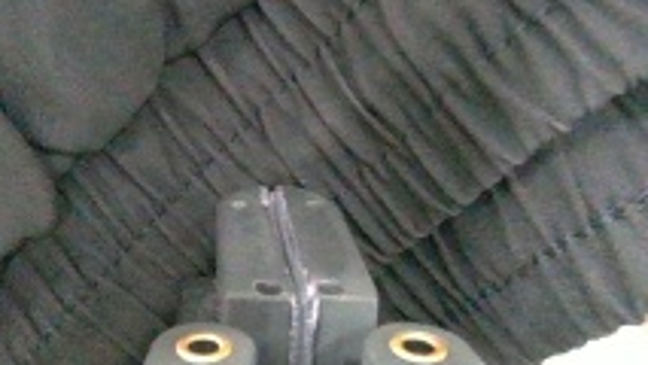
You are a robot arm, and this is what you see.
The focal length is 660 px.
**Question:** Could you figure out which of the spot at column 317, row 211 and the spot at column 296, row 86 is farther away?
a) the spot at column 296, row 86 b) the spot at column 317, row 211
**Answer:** a)

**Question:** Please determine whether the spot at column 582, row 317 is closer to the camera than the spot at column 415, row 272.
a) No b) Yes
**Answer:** b)

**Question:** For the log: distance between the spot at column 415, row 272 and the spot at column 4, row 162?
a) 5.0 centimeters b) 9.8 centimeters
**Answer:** b)

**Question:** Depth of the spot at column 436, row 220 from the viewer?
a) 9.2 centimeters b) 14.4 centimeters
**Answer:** b)

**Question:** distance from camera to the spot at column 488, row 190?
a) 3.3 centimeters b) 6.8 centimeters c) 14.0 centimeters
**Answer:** c)

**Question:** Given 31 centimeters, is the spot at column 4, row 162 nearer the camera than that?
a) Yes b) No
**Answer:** a)

